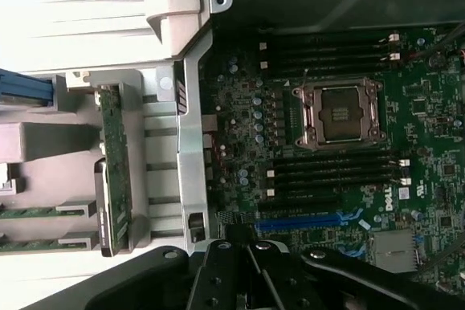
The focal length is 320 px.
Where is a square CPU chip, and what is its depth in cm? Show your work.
Position in the image: (340, 114)
Endpoints: (302, 117), (378, 111)
Span in pixels = √((378 − 302)² + (117 − 111)²) = 76 px
True span ≈ 8.5 cm
Depth = focal length × true span / span in pixels = 320 × 8.5 / 76 = 35.8 cm
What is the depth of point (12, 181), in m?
0.35
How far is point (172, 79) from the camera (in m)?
0.22
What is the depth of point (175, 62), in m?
0.22
